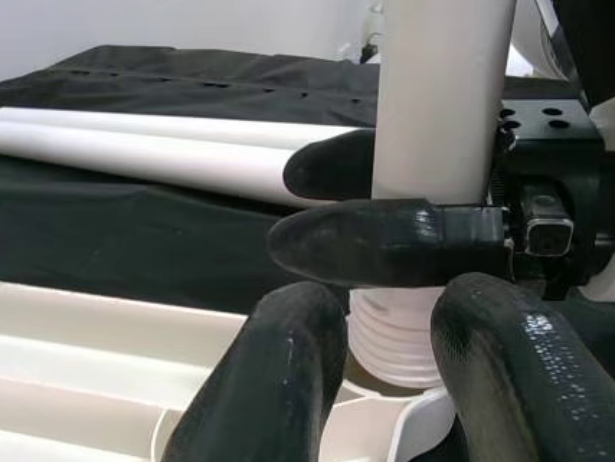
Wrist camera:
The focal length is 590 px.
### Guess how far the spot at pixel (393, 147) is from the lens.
179 mm

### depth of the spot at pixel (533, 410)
60 mm

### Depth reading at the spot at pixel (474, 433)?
75 mm

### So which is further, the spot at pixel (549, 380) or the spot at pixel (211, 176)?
the spot at pixel (211, 176)

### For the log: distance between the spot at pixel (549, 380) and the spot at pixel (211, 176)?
356 mm

